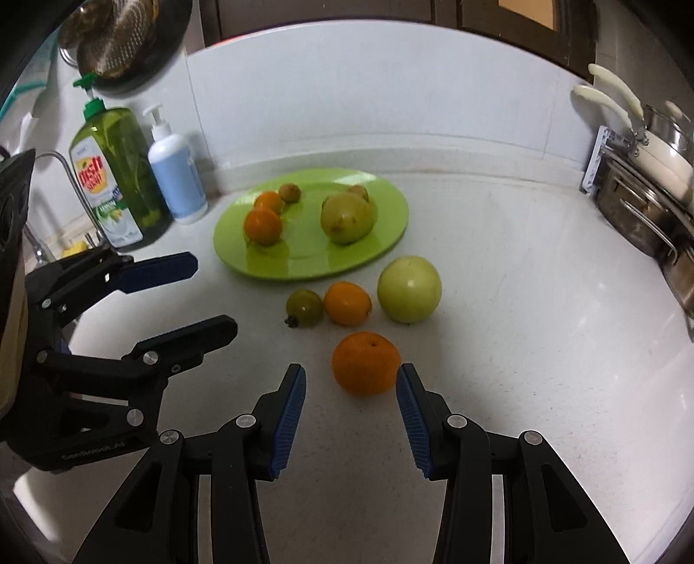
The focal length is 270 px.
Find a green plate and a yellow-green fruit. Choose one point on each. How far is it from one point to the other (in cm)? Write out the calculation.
Green plate: pixel (304, 253), depth ≈ 25.8 cm
Yellow-green fruit: pixel (345, 214), depth ≈ 23.0 cm
Gap across the image ≈ 5.1 cm
Depth gap = 25.8 − 23.0 = 2.8 cm
Straight-line distance = √(gap across the image² + depth gap²) = √(5.1² + 2.8²) = 5.8 cm
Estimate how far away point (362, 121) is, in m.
0.330
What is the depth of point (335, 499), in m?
0.126
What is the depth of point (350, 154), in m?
0.358
